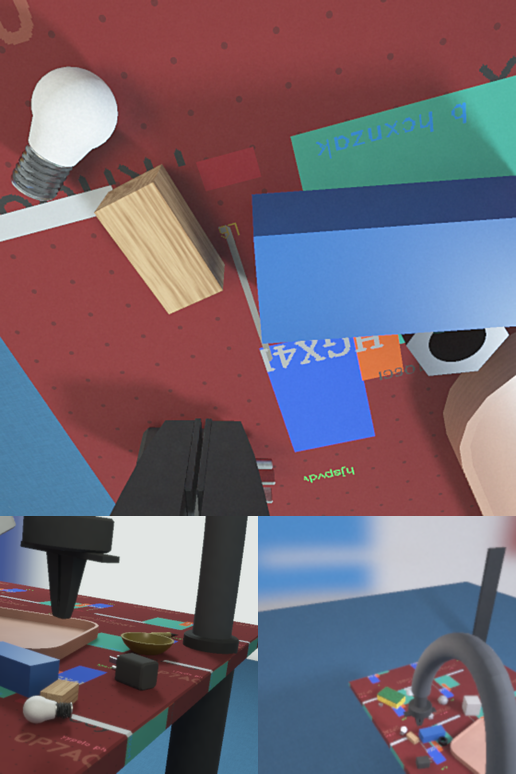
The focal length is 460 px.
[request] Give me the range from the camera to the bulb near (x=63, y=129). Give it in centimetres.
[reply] About 12.3cm
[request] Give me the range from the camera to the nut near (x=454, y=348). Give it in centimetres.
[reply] About 17.9cm
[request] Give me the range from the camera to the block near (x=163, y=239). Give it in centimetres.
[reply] About 14.5cm
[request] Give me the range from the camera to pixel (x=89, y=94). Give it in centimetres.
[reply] About 12.2cm
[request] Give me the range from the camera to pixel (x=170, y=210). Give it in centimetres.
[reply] About 14.1cm
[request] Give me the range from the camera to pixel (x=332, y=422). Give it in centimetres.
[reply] About 21.2cm
